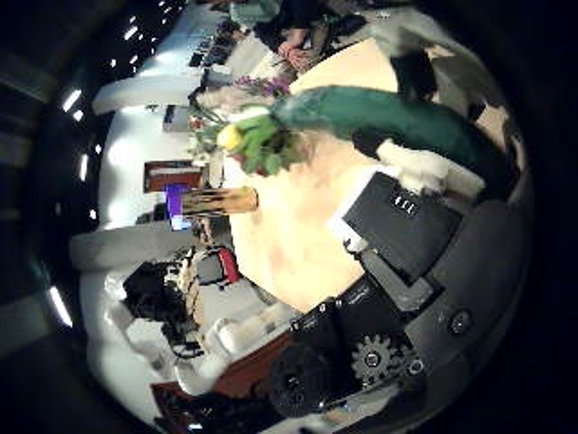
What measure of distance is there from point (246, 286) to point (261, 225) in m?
2.196

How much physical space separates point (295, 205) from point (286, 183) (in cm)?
7.3

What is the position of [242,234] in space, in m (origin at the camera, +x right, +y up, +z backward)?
(-0.216, -0.105, -0.687)

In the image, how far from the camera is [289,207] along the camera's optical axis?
0.406m

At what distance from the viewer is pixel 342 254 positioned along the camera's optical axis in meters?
0.295

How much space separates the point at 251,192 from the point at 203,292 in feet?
7.364

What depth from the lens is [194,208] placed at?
382 millimetres

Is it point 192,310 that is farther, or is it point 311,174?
point 311,174

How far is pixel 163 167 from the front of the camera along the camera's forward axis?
9.996 feet

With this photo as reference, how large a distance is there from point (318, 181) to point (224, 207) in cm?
31.6

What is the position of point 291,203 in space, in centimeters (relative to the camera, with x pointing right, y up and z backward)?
(2.0, 3.0, -39.7)

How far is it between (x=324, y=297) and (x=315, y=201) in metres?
0.271

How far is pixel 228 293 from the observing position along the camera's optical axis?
200.2 centimetres

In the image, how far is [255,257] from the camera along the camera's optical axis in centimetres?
61.8

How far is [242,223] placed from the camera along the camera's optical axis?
670 millimetres

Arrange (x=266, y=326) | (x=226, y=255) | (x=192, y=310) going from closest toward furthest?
(x=192, y=310) < (x=266, y=326) < (x=226, y=255)

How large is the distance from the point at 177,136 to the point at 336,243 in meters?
5.026

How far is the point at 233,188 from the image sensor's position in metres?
0.490

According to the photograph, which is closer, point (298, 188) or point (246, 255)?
point (298, 188)

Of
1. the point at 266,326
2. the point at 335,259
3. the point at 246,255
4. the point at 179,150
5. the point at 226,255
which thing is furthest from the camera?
the point at 179,150

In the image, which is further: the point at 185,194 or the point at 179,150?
the point at 179,150

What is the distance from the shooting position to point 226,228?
2576mm

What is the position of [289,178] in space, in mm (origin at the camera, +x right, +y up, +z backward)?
(15, 103, -390)
